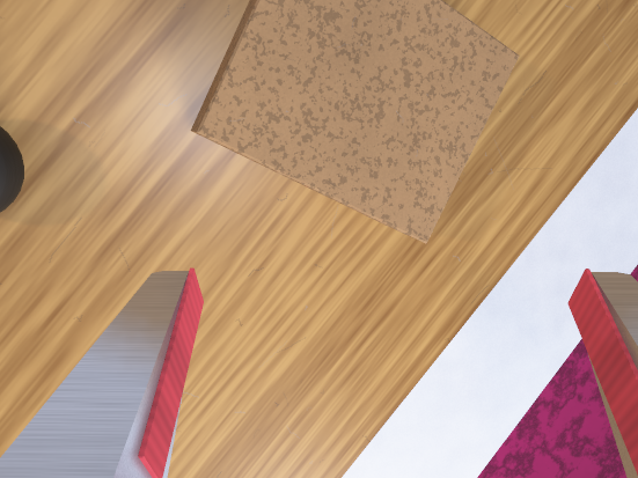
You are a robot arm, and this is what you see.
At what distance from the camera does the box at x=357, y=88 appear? 173mm
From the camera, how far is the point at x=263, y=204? 214mm
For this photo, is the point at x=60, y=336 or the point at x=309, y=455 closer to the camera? the point at x=60, y=336
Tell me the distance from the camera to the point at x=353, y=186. 180mm
